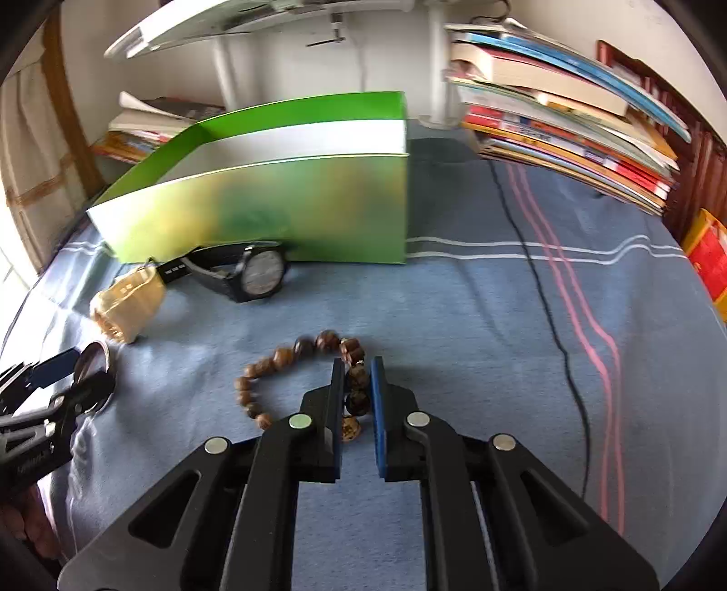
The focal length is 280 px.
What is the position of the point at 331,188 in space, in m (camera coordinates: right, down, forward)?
(-0.014, -0.054, 0.134)

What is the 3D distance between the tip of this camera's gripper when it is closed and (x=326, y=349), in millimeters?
21

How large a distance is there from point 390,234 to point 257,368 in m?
0.100

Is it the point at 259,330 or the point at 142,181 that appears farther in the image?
the point at 142,181

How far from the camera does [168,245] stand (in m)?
0.178

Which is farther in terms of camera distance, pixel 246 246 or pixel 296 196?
pixel 246 246

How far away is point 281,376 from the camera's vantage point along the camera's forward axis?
0.130 meters

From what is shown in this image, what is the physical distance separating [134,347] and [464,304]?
21.7 cm

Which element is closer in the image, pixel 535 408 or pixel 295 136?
pixel 535 408

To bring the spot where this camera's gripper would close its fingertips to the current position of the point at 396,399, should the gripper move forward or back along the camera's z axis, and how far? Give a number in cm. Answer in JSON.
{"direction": "back", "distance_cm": 3.8}

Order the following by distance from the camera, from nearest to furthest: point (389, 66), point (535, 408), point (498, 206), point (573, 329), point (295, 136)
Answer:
1. point (535, 408)
2. point (573, 329)
3. point (498, 206)
4. point (295, 136)
5. point (389, 66)

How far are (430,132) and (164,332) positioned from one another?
388 mm

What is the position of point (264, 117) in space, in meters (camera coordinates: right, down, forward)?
(-0.114, -0.215, 0.274)

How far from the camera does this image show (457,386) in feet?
0.396

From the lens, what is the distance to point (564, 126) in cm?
18.8

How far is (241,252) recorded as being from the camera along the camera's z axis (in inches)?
6.65

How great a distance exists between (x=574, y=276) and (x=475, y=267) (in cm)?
8.0

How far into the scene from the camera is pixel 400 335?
14.1cm

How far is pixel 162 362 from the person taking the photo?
0.451 feet

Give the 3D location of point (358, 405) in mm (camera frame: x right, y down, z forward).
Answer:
(0, 46, 112)

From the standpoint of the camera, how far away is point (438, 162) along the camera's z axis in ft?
0.839

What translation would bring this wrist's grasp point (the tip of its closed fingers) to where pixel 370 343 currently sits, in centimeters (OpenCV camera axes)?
(0.4, -1.2, 1.1)

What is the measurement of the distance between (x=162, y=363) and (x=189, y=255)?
78mm

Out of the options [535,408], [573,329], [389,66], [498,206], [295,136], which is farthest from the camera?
[389,66]

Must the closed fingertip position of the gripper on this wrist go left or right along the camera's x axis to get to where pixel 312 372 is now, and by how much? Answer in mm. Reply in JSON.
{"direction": "left", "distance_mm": 24}

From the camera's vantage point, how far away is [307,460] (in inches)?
2.57

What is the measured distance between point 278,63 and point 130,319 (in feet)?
1.574
